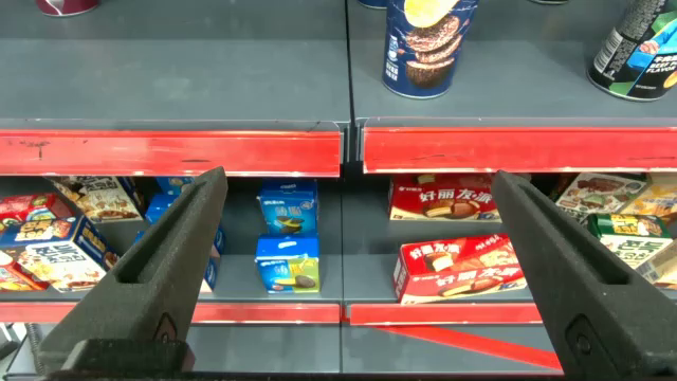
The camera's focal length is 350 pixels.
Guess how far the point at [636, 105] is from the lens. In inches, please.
about 12.2 in
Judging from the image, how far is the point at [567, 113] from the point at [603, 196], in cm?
about 39.5 cm
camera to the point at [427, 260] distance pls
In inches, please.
about 21.1 in
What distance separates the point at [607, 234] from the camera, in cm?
about 51.3 cm
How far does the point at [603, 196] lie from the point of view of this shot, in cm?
about 59.7 cm
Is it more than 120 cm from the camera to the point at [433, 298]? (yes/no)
no
